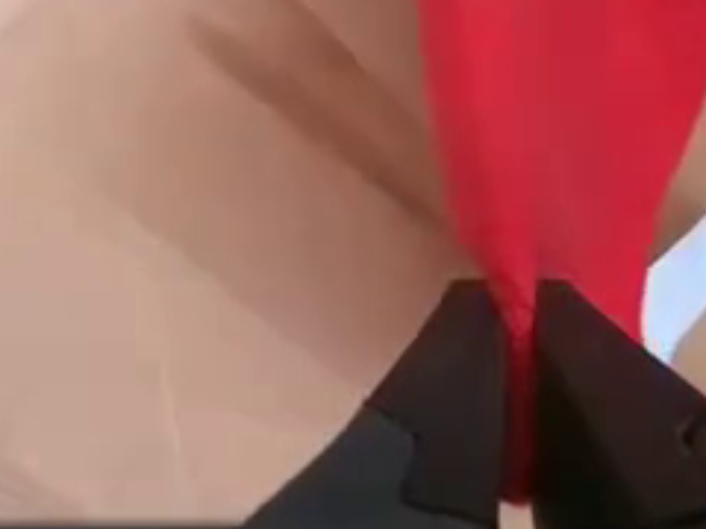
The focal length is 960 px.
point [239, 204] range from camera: 17.4 cm
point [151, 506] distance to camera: 18.5 cm
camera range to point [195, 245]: 17.4 cm
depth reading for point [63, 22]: 15.4 cm
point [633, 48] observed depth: 17.7 cm
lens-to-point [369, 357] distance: 19.4 cm
